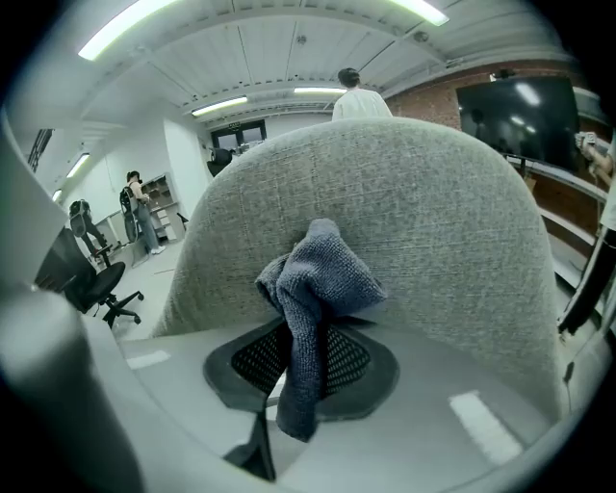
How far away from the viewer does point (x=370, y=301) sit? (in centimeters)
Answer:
About 7.0 centimeters from the camera.
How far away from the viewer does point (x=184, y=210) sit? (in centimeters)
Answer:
230.1 centimeters or so.
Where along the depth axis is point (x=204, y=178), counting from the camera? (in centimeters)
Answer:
318.7 centimeters from the camera.
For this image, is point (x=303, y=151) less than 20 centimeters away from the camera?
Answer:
yes
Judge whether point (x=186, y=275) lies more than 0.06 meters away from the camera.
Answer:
yes
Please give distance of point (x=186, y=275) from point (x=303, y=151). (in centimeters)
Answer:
Around 14.7 centimeters.
